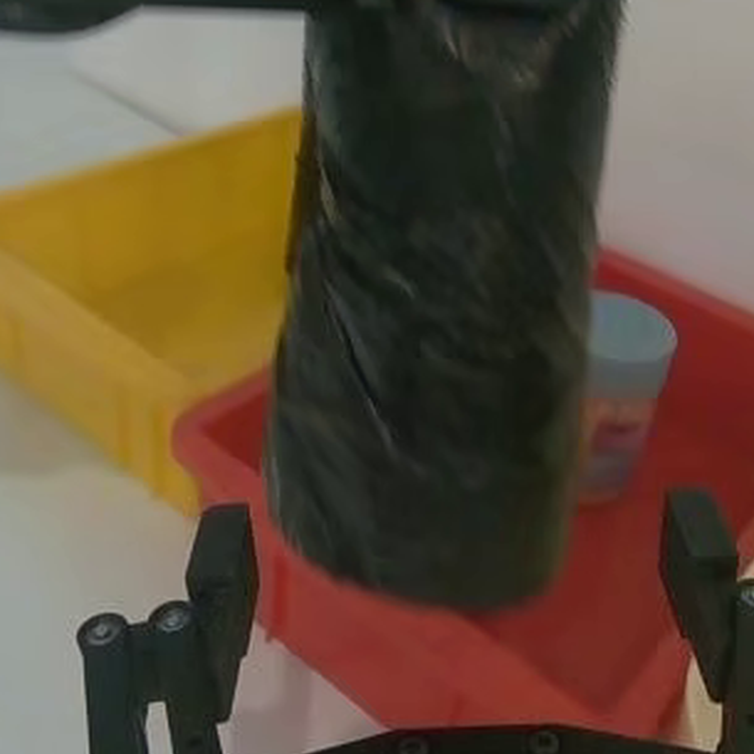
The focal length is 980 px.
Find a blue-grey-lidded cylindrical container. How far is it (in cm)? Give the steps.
Location: (631, 332)
Edge pixels: (624, 488), (635, 300)
Apparent size = √((635 − 624)² + (488 − 300)²) = 188 px
Actual size ≈ 8.0 cm
Depth = focal length × actual size / apparent size = 980 × 8.0 / 188 = 41.7 cm
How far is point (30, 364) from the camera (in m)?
0.409
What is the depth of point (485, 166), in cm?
14.0
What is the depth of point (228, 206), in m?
0.534
